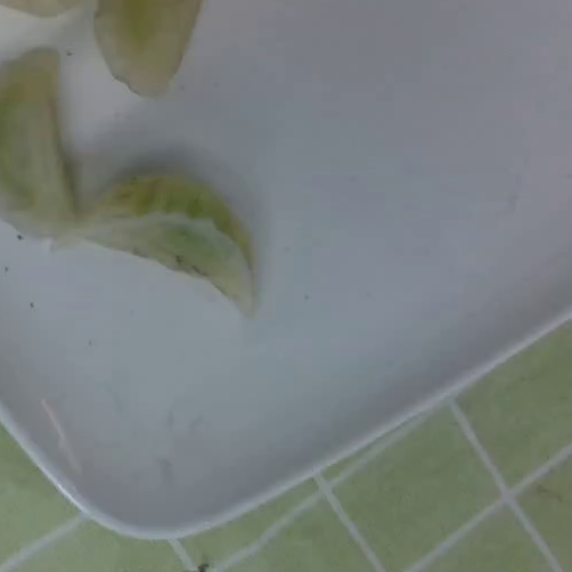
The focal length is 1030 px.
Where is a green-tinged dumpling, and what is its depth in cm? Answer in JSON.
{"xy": [14, 137], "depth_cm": 26.2}
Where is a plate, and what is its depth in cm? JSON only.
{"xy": [470, 135], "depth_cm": 30.1}
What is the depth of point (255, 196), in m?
0.289
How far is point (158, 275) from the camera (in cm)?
28.4
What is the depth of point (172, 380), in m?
0.291
